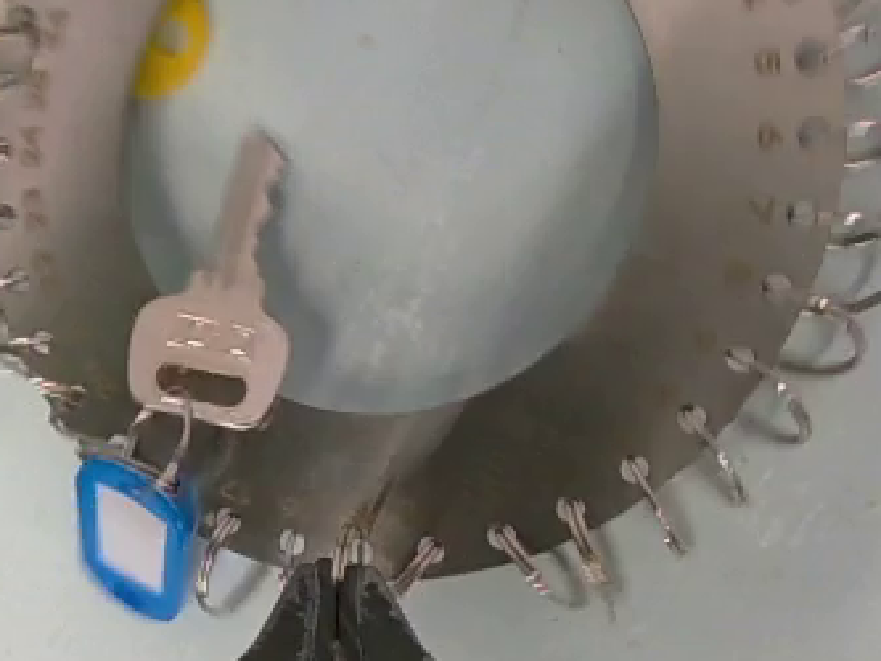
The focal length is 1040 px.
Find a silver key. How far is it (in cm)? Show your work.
Position in the image: (215, 331)
Edge pixels: (193, 411), (268, 138)
Size in pixels = sqrt((268 - 193)^2 + (411 - 138)^2) = 283 px
Real size: about 4.9 cm
Distance from the camera = focal length * real size / size in pixels = 1040 * 4.9 / 283 = 18.0 cm
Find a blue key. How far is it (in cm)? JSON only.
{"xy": [138, 524], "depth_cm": 18.7}
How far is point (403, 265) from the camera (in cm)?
18.3
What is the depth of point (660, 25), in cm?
16.1
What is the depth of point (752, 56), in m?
0.159
